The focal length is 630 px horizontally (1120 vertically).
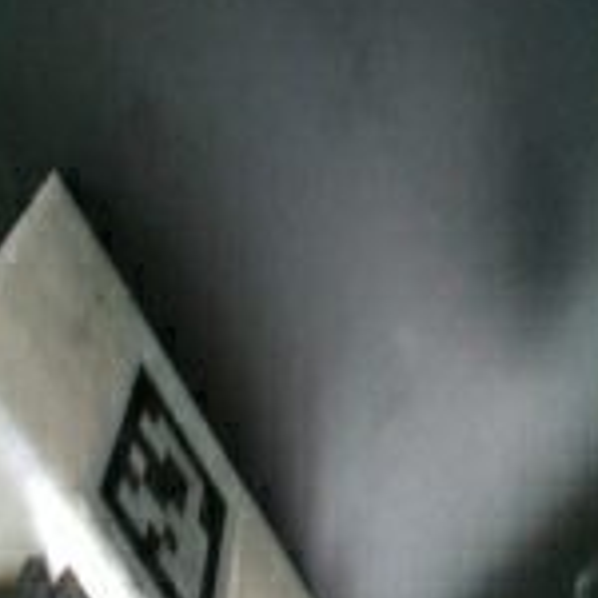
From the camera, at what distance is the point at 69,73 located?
0.302ft

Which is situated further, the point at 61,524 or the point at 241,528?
the point at 241,528

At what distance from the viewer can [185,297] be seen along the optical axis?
10.0 centimetres

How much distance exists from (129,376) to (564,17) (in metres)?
0.067

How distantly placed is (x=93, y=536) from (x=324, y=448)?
0.042 meters

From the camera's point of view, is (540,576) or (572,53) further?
(540,576)

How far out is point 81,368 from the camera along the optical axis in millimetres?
83

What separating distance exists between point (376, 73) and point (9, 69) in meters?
0.054

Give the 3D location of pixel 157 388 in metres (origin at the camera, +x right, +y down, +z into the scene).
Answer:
(-0.022, 0.008, 0.097)

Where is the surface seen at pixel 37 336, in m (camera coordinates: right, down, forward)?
(-0.033, 0.003, 0.078)

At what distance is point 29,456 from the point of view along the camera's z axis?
0.237 ft

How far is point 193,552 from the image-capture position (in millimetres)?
91

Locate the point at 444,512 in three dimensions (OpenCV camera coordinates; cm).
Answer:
(2.5, 2.0, 10.8)

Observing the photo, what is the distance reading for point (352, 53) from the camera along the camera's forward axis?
0.090 metres

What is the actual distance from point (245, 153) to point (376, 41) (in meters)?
0.021

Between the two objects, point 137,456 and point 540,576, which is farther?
point 540,576

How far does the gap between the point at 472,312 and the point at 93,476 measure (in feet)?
0.189

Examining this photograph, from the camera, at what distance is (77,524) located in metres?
0.075

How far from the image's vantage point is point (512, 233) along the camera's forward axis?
9.6cm

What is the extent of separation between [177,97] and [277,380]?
0.030m

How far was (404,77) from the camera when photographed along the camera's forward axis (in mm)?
91
